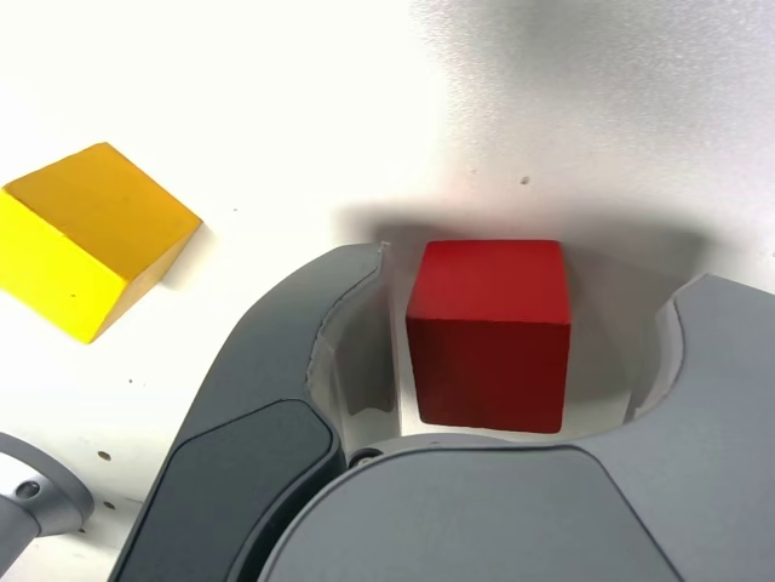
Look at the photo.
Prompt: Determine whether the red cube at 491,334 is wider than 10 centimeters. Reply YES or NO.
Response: NO

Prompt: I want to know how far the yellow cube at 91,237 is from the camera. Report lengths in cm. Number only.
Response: 13.4

